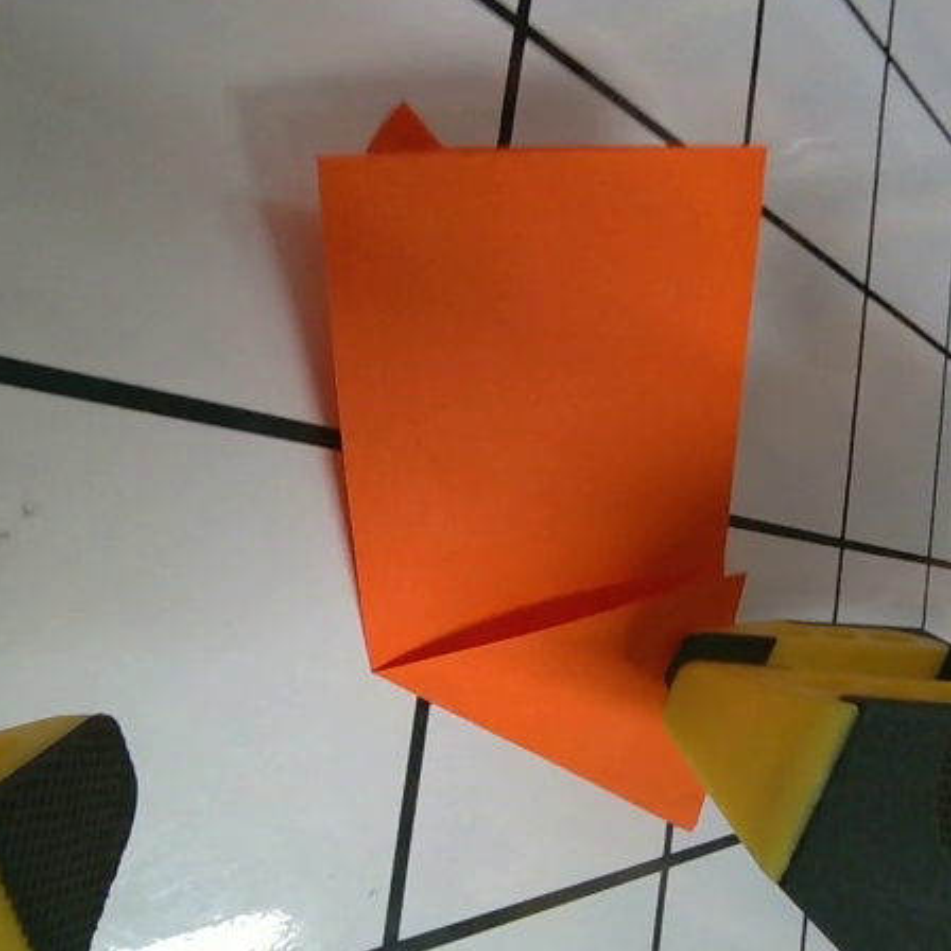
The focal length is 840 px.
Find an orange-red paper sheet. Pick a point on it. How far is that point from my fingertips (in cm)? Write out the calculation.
Where the fingertips would meet: at (535, 756), depth: about 9.4 cm
Orange-red paper sheet: at (542, 308), depth: about 16.2 cm
Forward = object depth - fingertip depth = 16.2 - 9.4 = 6.8 cm
Right of the fingertips: about 0.2 cm
Down from the fingertips: about -6.2 cm
Distance = sqrt(forward^2 + right^2 + down^2) = sqrt(6.8^2 + 0.2^2 + (-6.2)^2) = 9.2 cm
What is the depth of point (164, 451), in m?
0.13
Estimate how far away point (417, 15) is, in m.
0.17
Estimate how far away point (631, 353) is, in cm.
17.4
